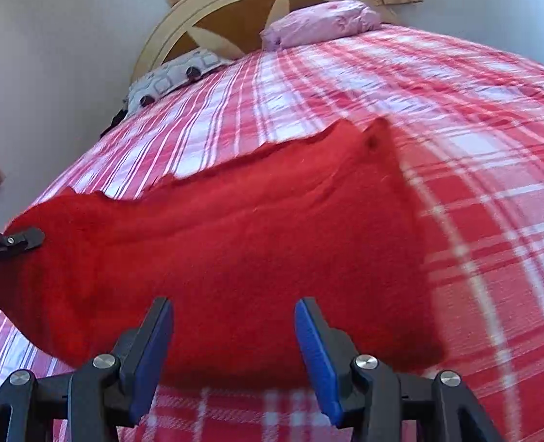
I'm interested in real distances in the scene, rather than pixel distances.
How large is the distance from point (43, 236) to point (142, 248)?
0.324 feet

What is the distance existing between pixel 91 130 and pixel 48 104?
0.44 m

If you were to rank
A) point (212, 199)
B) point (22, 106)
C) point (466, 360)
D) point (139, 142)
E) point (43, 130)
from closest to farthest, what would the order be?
point (466, 360) < point (212, 199) < point (139, 142) < point (22, 106) < point (43, 130)

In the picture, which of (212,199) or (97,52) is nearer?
(212,199)

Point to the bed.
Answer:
(496, 231)

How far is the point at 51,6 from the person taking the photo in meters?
1.32

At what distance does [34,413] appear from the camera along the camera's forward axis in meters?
0.04

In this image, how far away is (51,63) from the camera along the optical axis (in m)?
1.61

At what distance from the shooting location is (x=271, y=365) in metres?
0.14

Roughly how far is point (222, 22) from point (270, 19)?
0.954ft

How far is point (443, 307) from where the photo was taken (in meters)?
0.14

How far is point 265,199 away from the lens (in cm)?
24.1

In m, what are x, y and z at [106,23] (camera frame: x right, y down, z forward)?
(-1.099, -1.405, 1.501)

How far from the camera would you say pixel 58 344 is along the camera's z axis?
0.17 meters

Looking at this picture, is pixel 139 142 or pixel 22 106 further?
pixel 22 106

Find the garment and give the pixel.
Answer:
(229, 260)

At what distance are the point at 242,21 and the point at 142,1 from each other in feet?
2.33

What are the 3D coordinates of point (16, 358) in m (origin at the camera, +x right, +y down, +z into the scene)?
(-0.262, 0.147, 0.201)

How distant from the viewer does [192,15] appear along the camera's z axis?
1493mm
